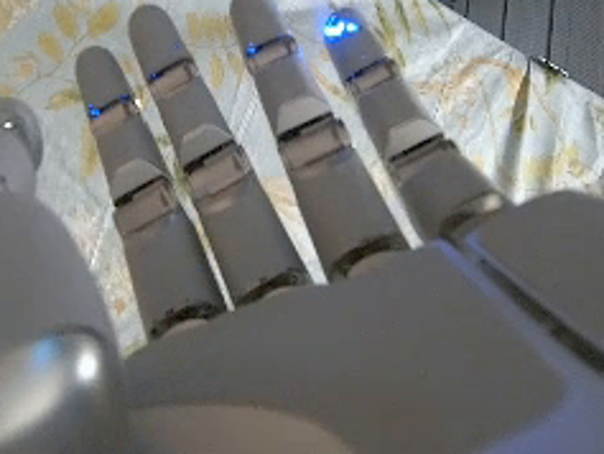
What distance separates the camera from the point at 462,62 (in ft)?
2.223

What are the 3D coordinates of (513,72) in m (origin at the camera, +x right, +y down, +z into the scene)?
(0.251, -0.175, 0.715)

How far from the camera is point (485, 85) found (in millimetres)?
692

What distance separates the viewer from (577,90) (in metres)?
0.766

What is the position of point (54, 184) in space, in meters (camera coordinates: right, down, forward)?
(-0.209, -0.032, 0.452)

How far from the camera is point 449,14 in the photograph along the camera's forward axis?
2.221 feet

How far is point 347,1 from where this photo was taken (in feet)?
2.001

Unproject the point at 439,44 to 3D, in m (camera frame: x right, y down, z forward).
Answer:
(0.154, -0.195, 0.664)

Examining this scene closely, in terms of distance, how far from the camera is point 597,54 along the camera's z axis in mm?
1654

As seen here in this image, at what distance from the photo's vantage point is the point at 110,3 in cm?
49.5

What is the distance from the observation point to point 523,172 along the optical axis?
27.72 inches

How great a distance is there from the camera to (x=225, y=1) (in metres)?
0.549

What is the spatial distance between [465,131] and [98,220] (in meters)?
0.421
